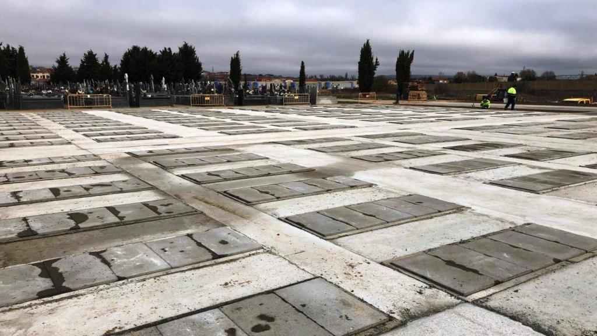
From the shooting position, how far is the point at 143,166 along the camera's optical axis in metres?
9.88

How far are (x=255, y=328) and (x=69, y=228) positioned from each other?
11.1 feet

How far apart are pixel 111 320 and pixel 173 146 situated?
984 cm

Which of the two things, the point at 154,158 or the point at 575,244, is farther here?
the point at 154,158

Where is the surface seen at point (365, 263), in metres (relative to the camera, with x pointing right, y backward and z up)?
(0.67, -4.67, -0.96)

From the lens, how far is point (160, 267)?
14.9ft

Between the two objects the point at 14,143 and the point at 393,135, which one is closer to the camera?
the point at 14,143

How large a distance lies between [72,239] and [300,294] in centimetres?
296

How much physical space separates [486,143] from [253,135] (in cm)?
730

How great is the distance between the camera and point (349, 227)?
18.9 feet

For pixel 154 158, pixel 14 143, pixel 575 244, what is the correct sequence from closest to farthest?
pixel 575 244 → pixel 154 158 → pixel 14 143

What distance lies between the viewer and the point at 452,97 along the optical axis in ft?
202

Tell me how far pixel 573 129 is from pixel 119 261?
18.0 m

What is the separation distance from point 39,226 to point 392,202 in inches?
188

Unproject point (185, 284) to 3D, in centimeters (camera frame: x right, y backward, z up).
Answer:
(-101, -420, -105)

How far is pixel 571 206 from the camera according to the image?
6.76 m

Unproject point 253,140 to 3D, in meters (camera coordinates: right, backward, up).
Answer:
(-1.38, -14.24, 0.83)

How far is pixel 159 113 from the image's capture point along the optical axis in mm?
26906

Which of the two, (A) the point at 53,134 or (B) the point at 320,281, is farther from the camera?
(A) the point at 53,134

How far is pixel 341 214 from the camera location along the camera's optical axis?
635cm

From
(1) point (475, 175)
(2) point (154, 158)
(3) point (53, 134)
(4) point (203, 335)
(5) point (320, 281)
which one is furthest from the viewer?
(3) point (53, 134)

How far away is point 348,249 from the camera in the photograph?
5094 mm

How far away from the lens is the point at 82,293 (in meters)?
4.01
